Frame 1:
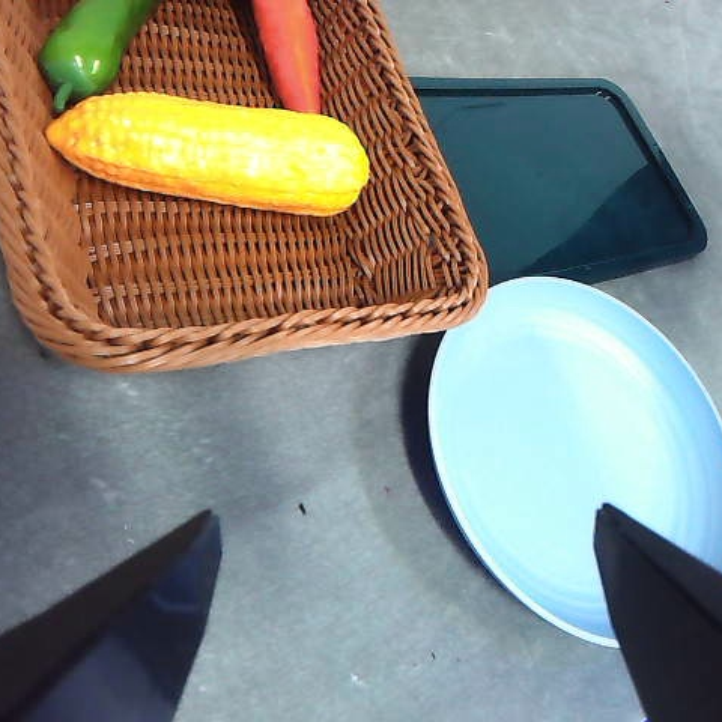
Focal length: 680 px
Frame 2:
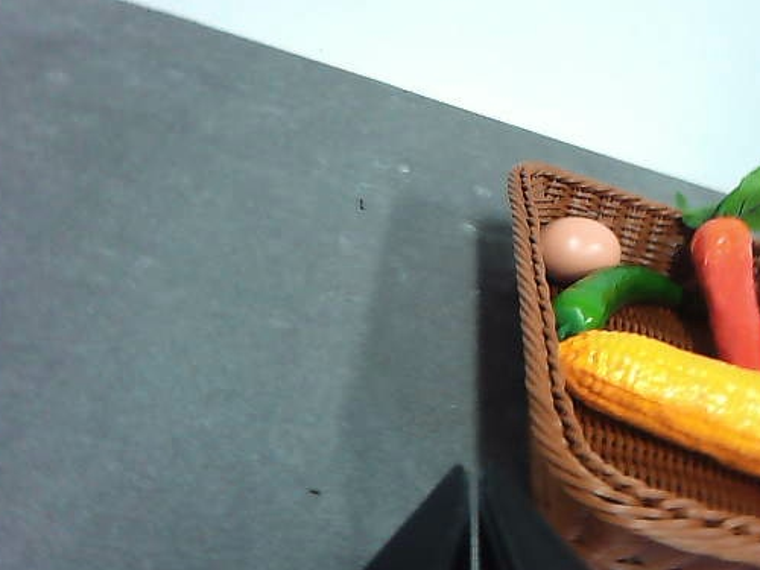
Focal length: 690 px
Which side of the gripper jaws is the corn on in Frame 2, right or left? Right
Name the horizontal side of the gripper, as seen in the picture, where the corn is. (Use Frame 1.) Left
